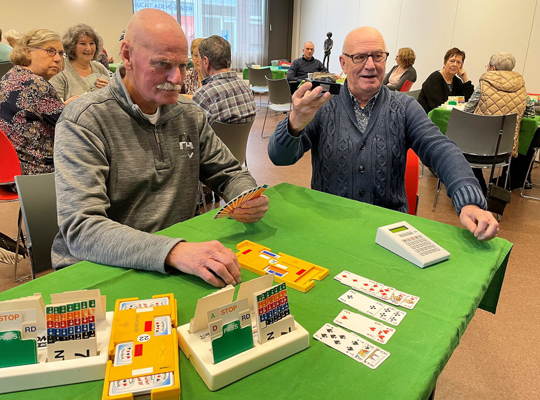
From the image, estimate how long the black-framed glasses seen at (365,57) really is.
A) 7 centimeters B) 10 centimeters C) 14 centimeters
C) 14 centimeters
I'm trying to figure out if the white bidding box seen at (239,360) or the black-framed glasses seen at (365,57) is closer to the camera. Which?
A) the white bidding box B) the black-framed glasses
A) the white bidding box
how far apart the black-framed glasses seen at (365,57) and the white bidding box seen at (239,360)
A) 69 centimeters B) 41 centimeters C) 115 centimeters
C) 115 centimeters
